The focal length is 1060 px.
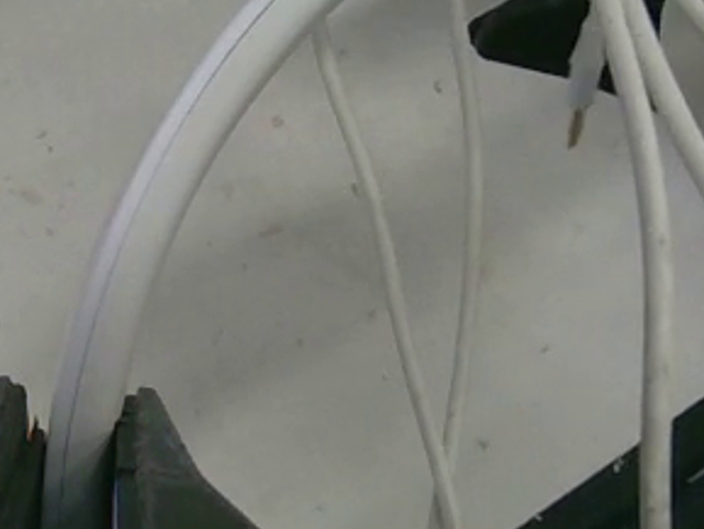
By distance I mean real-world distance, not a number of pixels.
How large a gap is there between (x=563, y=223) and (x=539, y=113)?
0.049m

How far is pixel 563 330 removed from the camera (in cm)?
48.1

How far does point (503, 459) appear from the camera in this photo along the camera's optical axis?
459 mm

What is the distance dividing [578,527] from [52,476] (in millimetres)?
382

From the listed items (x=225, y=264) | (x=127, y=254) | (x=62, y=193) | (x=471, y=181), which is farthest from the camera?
(x=471, y=181)

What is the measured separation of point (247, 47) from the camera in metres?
0.125

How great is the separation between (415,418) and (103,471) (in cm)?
32.9

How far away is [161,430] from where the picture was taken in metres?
0.118

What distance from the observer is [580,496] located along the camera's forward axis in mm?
472

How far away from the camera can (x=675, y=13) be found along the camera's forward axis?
156 millimetres

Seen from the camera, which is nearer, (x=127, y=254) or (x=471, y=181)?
(x=127, y=254)

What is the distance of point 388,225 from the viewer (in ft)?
1.475

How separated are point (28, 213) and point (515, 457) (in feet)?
0.739

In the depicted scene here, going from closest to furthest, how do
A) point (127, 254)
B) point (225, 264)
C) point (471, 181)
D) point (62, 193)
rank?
point (127, 254) < point (62, 193) < point (225, 264) < point (471, 181)

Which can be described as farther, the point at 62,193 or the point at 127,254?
the point at 62,193

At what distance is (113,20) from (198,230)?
89 millimetres

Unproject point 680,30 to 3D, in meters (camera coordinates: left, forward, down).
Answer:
(-0.043, 0.156, -0.032)

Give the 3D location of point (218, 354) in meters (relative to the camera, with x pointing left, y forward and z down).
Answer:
(0.052, 0.406, 0.035)

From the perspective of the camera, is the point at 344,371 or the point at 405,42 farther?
the point at 405,42

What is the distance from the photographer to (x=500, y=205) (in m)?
0.476

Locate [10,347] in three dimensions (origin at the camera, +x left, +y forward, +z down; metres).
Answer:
(0.124, 0.369, 0.030)

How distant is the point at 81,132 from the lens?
39.3 cm

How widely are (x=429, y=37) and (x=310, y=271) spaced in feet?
0.390
